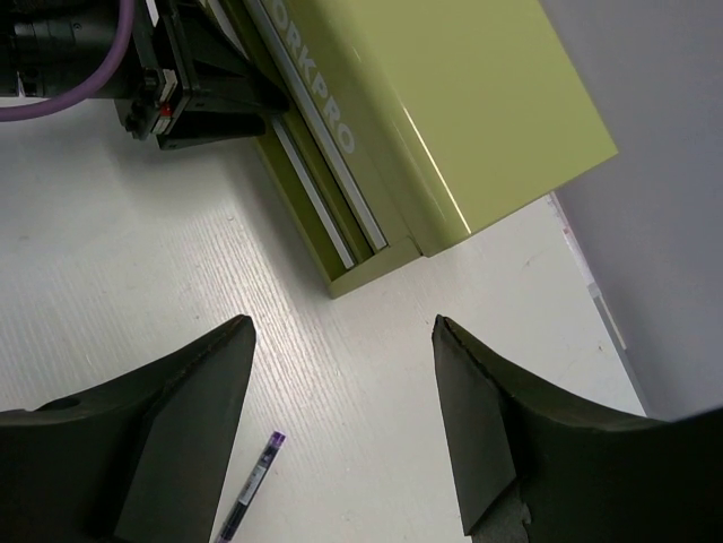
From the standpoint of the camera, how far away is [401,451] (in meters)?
0.403

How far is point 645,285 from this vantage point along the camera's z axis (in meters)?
0.486

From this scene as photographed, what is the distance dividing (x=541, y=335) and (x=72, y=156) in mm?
478

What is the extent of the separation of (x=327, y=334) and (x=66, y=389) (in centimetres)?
20.5

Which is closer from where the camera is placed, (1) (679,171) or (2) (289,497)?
(2) (289,497)

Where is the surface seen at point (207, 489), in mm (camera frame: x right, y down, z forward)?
(-38, 52, 108)

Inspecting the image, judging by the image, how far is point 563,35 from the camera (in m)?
0.462

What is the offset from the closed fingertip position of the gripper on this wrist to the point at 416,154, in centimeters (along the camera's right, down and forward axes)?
(3.4, -8.0, 7.7)

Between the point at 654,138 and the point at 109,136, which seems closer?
the point at 109,136

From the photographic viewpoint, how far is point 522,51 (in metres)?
0.257

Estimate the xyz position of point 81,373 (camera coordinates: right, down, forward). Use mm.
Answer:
(-210, 72, 328)

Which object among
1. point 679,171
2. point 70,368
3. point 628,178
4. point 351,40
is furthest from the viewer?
point 628,178

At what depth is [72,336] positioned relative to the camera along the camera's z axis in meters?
0.331

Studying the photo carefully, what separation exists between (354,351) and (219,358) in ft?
0.964

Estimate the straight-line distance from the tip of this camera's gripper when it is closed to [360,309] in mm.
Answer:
266

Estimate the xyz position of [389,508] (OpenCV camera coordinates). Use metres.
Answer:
(0.024, 0.203, 0.389)

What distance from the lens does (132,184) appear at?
366 millimetres

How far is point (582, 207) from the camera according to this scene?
52.0cm

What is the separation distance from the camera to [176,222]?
14.66 inches

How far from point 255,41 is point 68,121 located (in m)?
0.170

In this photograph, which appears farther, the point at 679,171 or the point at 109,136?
the point at 679,171

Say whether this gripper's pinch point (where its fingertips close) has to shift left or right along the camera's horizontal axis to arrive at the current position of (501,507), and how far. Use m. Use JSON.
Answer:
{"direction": "right", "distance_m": 0.033}

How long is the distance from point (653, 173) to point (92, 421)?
0.512 metres

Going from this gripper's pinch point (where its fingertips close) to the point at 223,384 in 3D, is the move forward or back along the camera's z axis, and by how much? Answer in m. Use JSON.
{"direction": "back", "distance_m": 0.030}

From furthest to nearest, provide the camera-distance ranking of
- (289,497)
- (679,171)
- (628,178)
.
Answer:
(628,178), (679,171), (289,497)

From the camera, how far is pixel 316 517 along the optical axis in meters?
0.367

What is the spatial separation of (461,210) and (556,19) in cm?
37.0
